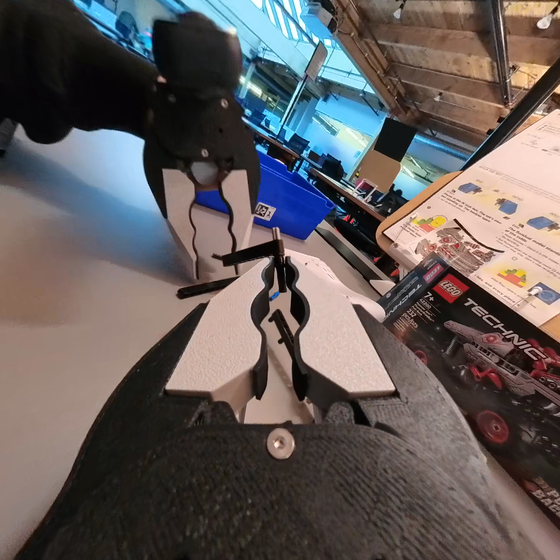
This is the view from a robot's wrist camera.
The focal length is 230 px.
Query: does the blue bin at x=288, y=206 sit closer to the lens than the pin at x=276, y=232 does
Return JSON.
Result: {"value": false}
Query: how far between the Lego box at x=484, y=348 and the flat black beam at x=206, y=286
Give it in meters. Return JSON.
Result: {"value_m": 0.338}
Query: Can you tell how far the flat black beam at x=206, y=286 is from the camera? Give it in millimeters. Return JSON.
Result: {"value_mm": 241}
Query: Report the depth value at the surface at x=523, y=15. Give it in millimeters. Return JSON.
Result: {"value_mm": 2933}
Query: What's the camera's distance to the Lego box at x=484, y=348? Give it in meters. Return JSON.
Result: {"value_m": 0.287}
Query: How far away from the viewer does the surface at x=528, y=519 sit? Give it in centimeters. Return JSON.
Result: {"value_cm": 22.8}
